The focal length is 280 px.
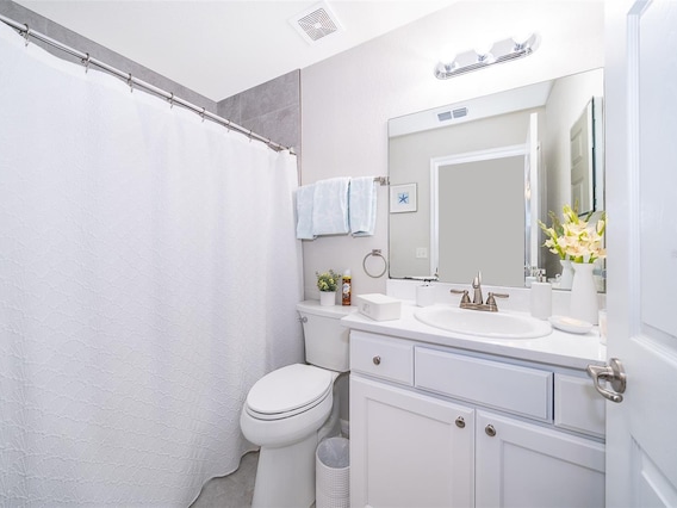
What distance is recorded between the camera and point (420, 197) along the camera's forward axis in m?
1.45

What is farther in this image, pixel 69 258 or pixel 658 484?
pixel 69 258

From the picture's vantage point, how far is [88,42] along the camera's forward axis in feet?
5.00

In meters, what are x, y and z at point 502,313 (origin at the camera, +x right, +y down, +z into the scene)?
(0.69, 0.25, 1.20)

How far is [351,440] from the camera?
1.09 meters

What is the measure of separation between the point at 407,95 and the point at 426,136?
256mm

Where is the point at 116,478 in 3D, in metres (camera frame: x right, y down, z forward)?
(-0.84, 0.84, 1.02)

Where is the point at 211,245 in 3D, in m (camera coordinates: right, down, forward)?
(-0.62, -0.04, 1.34)

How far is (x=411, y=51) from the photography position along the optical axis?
145cm

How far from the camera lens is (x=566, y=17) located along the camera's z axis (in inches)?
44.7

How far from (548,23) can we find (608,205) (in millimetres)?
1074

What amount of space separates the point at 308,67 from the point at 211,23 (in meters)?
0.59

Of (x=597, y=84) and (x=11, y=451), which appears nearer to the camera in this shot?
(x=11, y=451)

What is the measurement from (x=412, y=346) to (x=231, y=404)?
40.0 inches

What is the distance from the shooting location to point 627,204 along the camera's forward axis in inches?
20.7

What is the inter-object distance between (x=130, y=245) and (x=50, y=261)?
0.23 m

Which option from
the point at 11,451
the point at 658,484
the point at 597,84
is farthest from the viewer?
the point at 597,84

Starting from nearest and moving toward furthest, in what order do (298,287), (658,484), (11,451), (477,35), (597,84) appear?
(658,484) < (11,451) < (597,84) < (477,35) < (298,287)

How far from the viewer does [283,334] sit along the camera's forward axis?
65.2 inches

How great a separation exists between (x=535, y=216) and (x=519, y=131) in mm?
377

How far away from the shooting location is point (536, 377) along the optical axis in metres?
0.78

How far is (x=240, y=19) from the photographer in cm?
143

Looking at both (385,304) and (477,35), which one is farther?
(477,35)
